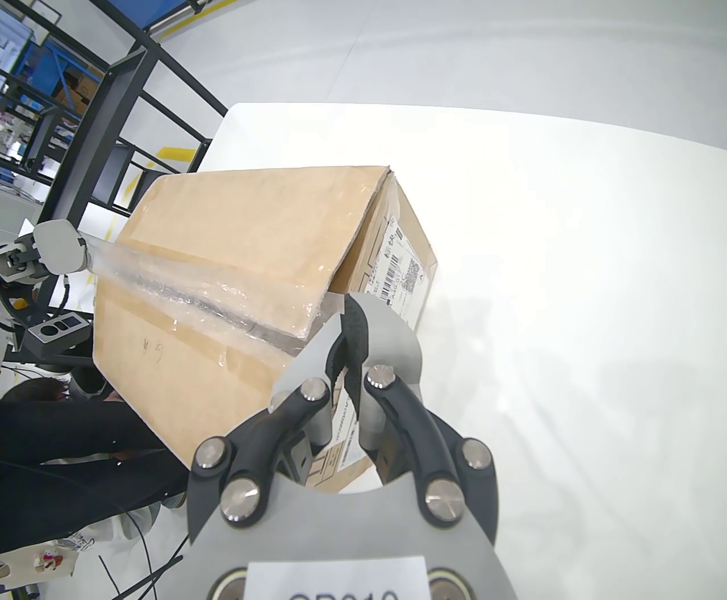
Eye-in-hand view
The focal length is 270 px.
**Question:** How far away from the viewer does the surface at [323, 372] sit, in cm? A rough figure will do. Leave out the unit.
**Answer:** 9

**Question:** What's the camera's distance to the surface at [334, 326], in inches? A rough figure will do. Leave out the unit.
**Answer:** 5

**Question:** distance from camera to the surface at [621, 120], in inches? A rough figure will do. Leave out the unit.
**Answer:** 28

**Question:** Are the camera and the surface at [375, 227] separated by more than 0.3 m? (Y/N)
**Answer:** N

